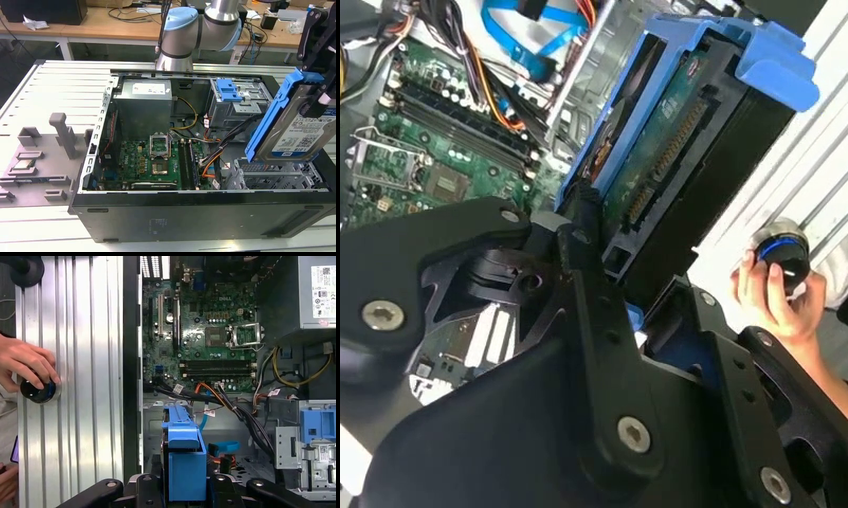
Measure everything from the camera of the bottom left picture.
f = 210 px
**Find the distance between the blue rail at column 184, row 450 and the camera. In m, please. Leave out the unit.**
0.118

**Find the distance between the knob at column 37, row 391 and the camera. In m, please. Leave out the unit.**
0.415

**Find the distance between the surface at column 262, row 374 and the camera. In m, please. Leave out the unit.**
0.438

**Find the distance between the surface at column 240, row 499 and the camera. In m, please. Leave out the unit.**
0.090

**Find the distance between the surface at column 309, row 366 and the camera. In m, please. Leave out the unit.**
0.434

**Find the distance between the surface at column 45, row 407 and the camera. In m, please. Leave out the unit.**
0.468

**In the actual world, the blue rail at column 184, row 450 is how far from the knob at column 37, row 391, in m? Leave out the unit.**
0.402

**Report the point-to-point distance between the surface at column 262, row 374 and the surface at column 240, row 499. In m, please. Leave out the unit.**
0.395

